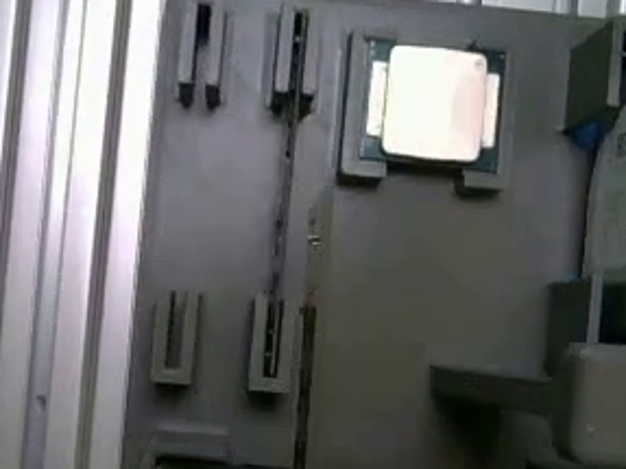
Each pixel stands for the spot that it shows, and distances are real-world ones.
The spot at (356, 86) lies at a distance from the spot at (158, 358) of about 12.8 centimeters.
Measured from the camera, the spot at (249, 112) is 34.5 centimeters away.
The estimated depth of the spot at (356, 86) from the camera is 34.0 centimeters.
The z-distance from the camera to the spot at (219, 158) is 34.1 centimeters.
The depth at the spot at (507, 77) is 34.7 centimeters.
